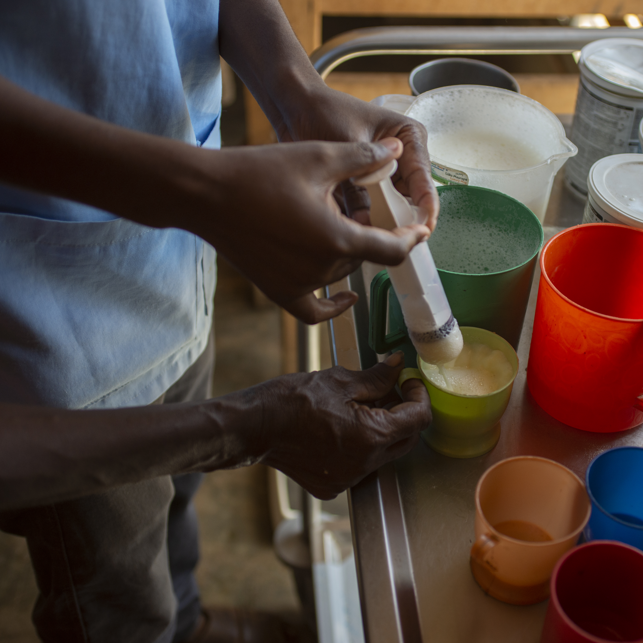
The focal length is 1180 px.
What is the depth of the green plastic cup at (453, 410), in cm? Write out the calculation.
Opposite edges: (462, 326), (462, 458)
Physical span ≈ 9.6 cm
Span in the image = 458 − 326 = 132 px
Depth = focal length × physical span ÷ span in the image = 1180 × 9.6 ÷ 132 = 85.8 cm
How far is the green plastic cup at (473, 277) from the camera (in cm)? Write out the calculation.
Opposite edges: (371, 281), (531, 280)
Physical span ≈ 12.3 cm
Span in the image = √((531 − 371)² + (281 − 280)²) = 160 px
Depth = focal length × physical span ÷ span in the image = 1180 × 12.3 ÷ 160 = 90.7 cm
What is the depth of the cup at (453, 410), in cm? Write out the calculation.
Opposite edges: (463, 326), (463, 457)
Physical span ≈ 9.6 cm
Span in the image = 457 − 326 = 131 px
Depth = focal length × physical span ÷ span in the image = 1180 × 9.6 ÷ 131 = 86.5 cm
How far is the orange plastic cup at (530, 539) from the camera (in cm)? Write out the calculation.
Opposite edges: (529, 456), (529, 604)
Physical span ≈ 9.6 cm
Span in the image = 604 − 456 = 148 px
Depth = focal length × physical span ÷ span in the image = 1180 × 9.6 ÷ 148 = 76.5 cm
